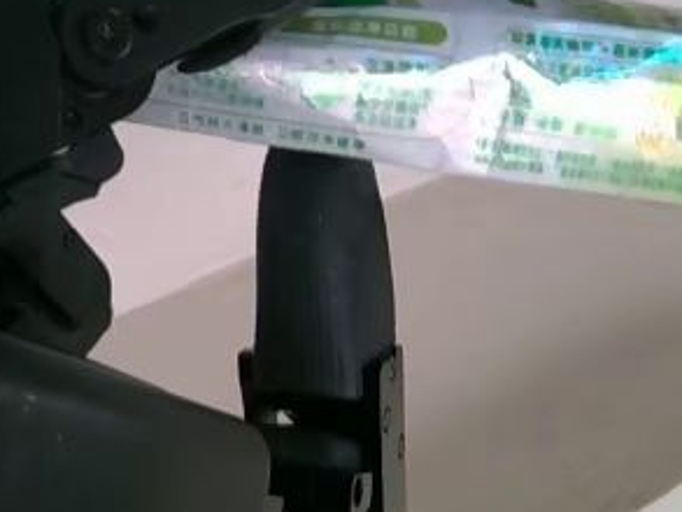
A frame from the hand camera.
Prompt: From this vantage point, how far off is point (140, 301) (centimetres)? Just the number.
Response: 57.7

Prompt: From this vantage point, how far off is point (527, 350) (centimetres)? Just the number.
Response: 70.7

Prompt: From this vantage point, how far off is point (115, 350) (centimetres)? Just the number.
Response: 58.0

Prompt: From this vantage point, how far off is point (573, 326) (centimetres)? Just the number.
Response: 71.9

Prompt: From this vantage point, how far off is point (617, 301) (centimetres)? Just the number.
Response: 73.1

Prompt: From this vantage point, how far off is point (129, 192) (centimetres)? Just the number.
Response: 48.1

